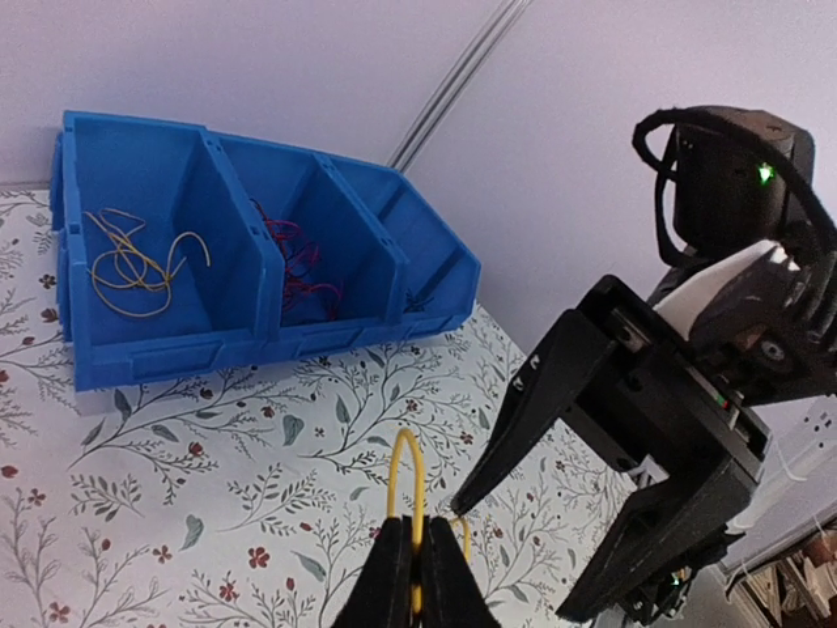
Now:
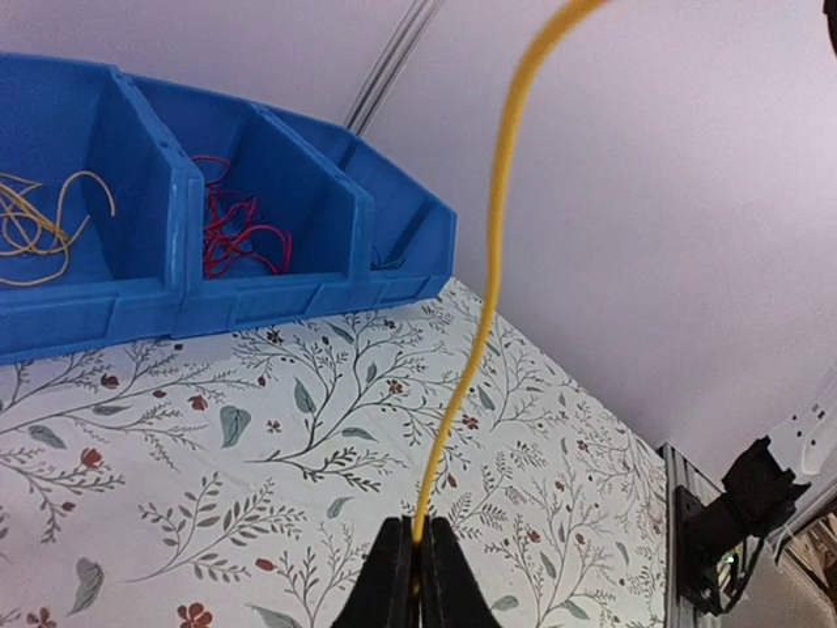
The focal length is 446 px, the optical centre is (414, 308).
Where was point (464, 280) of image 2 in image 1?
[487, 307]
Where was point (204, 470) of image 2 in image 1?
[271, 460]
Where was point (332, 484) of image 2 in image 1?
[356, 477]
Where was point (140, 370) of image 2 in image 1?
[227, 386]
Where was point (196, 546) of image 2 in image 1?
[263, 511]
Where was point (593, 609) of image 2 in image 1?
[533, 595]
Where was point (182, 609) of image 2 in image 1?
[251, 550]
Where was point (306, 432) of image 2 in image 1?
[342, 437]
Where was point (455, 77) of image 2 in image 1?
[501, 121]
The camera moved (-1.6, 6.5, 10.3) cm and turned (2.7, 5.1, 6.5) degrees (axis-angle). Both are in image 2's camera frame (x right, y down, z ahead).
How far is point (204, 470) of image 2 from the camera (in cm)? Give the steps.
Same point in image 1: (271, 460)
Lens distortion: too large to triangulate
Depth ≈ 21.0 cm
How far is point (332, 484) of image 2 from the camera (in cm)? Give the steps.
Same point in image 1: (356, 477)
Lens distortion: too large to triangulate
Depth ≈ 25.2 cm
